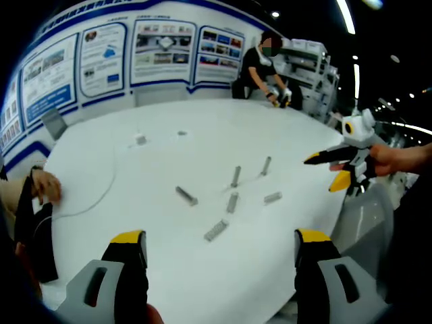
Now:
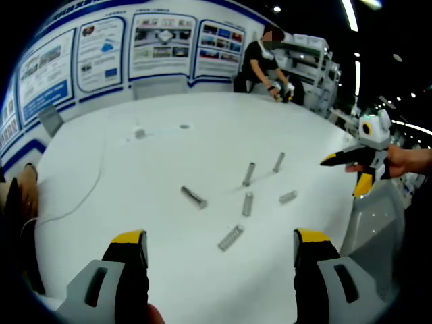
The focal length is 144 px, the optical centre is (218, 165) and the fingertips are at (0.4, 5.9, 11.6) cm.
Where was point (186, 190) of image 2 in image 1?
[181, 189]
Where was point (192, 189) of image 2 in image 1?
[185, 188]
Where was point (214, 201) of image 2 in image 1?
[204, 199]
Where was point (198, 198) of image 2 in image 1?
[190, 196]
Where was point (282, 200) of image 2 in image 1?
[266, 200]
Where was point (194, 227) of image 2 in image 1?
[185, 220]
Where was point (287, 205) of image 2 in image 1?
[272, 205]
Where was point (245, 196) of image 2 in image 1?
[230, 195]
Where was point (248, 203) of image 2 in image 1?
[233, 201]
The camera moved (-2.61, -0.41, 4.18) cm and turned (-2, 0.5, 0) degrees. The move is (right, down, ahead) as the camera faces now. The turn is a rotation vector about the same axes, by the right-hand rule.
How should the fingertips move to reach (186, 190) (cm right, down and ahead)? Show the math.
Same point in image 1: (181, 189)
Lens distortion: small
Without the rotation = (181, 189) rotated by (2, -0.5, 0) degrees = (180, 184)
Disparity in x = 180 - 186 = -6 px, too small to triangulate
Estimated depth ≈ 26.6 cm
Right of the camera ≈ -6.1 cm
Down from the camera ≈ 4.7 cm
Offset = (right, down, depth) - fingertips = (-6.1, 4.7, 26.6) - (0.4, 5.9, 11.6) = (-6.5, -1.2, 15.0) cm
Between the fingers? no
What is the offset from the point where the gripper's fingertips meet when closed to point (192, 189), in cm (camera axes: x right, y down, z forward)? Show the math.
Same point in image 1: (185, 188)
Lens distortion: small
Without the rotation = (185, 188) rotated by (2, -0.5, 0) degrees = (184, 183)
Disparity in x = 184 - 192 = -8 px, too small to triangulate
Estimated depth ≈ 28.3 cm
Right of the camera ≈ -5.3 cm
Down from the camera ≈ 4.9 cm
Offset = (right, down, depth) - fingertips = (-5.3, 4.9, 28.3) - (0.4, 5.9, 11.6) = (-5.7, -1.0, 16.7) cm
Between the fingers? no
